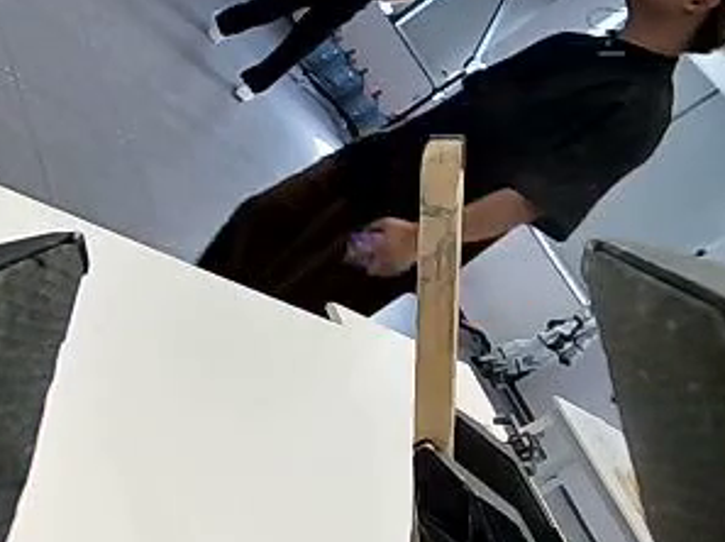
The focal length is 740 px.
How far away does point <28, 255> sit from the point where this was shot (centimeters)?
8.2

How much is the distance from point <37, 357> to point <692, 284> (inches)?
2.9

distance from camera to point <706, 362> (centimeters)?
6.8

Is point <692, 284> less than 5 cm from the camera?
no

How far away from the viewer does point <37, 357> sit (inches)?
3.5

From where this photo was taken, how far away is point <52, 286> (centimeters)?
8.9

